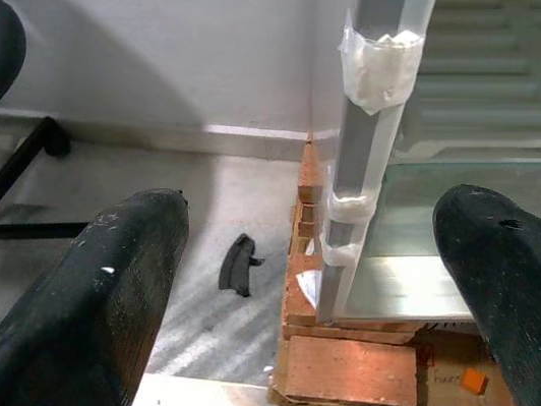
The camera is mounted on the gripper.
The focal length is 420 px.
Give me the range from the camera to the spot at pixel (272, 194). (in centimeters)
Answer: 92.4 centimeters
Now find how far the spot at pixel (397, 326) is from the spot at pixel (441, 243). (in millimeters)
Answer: 573 millimeters
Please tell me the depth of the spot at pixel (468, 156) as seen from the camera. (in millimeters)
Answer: 353 millimeters
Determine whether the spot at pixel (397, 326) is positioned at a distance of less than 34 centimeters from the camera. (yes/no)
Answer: no
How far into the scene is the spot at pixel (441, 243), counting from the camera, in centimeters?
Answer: 9.7 centimeters
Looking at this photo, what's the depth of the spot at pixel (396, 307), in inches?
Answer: 21.0 inches
